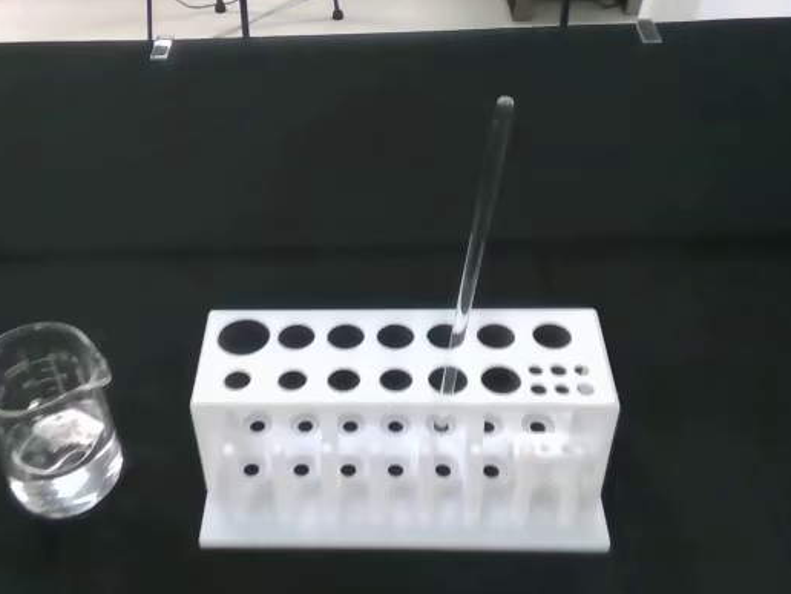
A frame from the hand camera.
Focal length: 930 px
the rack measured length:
22.6cm
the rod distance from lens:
47.2cm
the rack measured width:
13.4cm
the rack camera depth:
51.3cm
